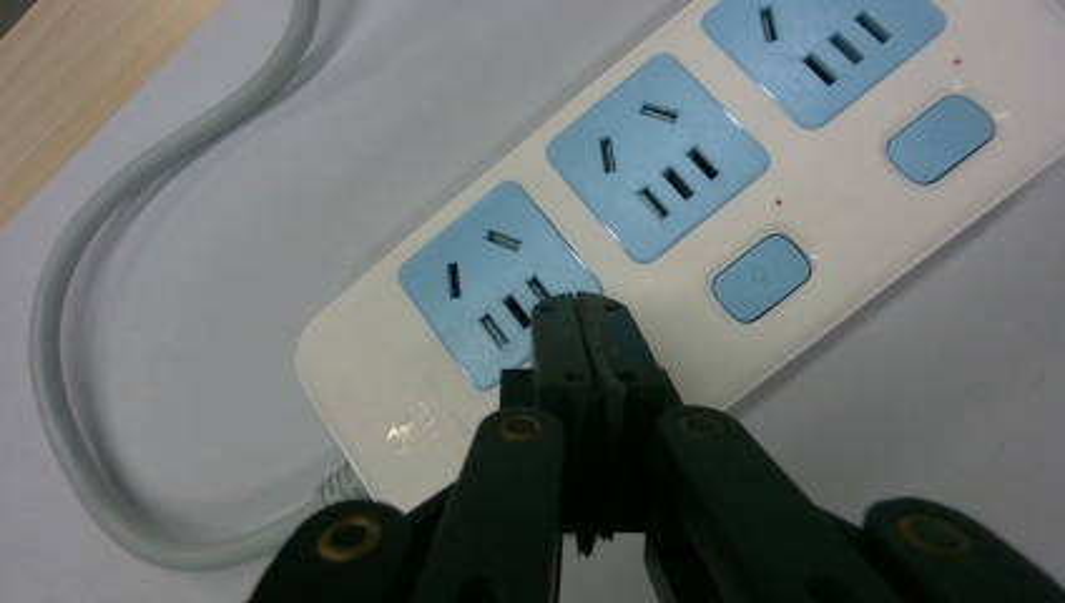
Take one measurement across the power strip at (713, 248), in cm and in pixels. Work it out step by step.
Real size: about 7.0 cm
Edge pixels: (590, 85), (795, 356)
Size in pixels = sqrt((795 - 590)^2 + (356 - 85)^2) = 340 px
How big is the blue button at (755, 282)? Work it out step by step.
Real size: about 1.8 cm
Edge pixels: (724, 307), (799, 249)
Size in pixels = sqrt((799 - 724)^2 + (307 - 249)^2) = 95 px
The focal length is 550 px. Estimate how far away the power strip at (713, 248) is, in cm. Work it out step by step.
Depth = focal length * real size / size in pixels = 550 * 7.0 / 340 = 11.3 cm
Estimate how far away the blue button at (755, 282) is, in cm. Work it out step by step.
Depth = focal length * real size / size in pixels = 550 * 1.8 / 95 = 10.4 cm
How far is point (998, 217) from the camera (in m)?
0.127
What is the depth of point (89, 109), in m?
0.216
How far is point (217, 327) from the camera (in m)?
0.165
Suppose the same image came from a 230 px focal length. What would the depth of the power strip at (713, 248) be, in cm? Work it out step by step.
Depth = focal length * real size / size in pixels = 230 * 7.0 / 340 = 4.7 cm
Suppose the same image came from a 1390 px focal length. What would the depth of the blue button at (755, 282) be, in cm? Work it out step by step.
Depth = focal length * real size / size in pixels = 1390 * 1.8 / 95 = 26.3 cm
